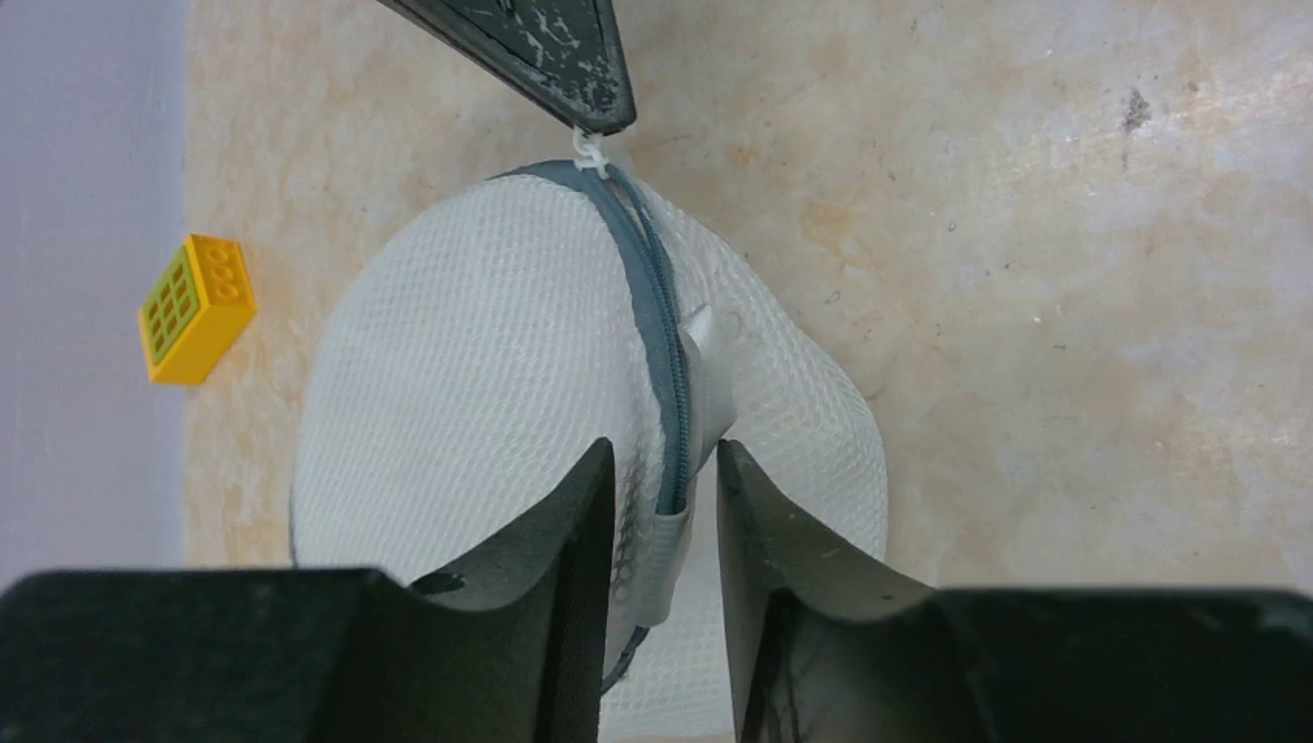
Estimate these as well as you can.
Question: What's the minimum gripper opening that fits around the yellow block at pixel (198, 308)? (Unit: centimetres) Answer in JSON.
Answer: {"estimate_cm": 7.0}

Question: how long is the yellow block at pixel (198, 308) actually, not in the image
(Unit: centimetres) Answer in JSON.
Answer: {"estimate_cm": 11.5}

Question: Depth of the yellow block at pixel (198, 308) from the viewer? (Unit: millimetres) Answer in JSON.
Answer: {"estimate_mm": 448}

